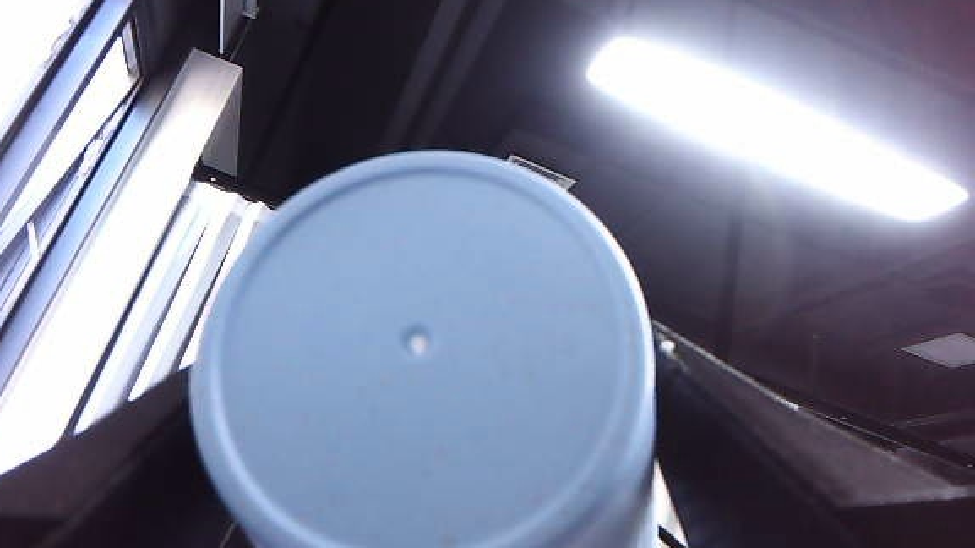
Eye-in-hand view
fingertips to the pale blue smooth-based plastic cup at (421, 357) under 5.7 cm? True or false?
True
